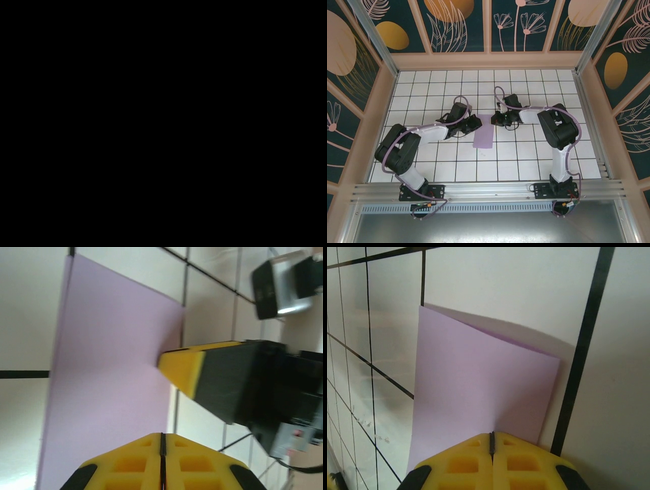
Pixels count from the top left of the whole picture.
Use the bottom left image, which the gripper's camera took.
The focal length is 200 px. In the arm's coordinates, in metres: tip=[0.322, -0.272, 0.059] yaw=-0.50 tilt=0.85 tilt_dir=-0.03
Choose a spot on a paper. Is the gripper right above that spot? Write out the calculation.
Paper: pixel (111, 373)
Spot straight below the gripper: (103, 414)
Offset right in the image ≈ 0.007 m
Offset up in the image ≈ 0.027 m
Image right, in the arm's axes = (cos(yaw), sin(yaw)) = (cos(-0.50), sin(-0.50)) = (0.878, -0.479)
Image up, in the arm's axes = (-sin(yaw), cos(yaw)) = (0.479, 0.878)
Move = offset right · image right + offset up · image up = 0.007 · (0.878, -0.479) + 0.027 · (0.479, 0.878) = (0.019, 0.020) m
Target = tip + move = (0.322, -0.272) + (0.019, 0.020) = (0.341, -0.252) m
Distance to move = √(0.019² + 0.020²) = 0.028 m
Lined up (within 0.02 m)? 0.028 ≥ 0.02, so no
